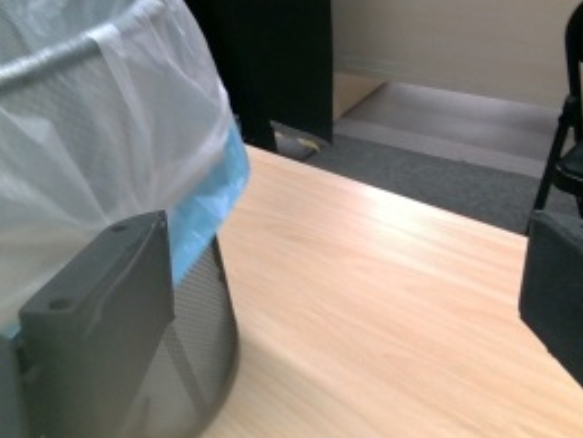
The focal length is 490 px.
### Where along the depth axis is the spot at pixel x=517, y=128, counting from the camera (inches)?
74.8in

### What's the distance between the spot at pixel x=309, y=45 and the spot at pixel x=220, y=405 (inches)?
50.6in

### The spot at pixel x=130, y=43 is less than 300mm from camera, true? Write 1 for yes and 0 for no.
1

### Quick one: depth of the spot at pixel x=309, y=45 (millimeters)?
1452mm

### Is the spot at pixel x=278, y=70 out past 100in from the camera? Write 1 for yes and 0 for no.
0

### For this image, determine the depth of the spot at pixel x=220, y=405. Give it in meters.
0.353m

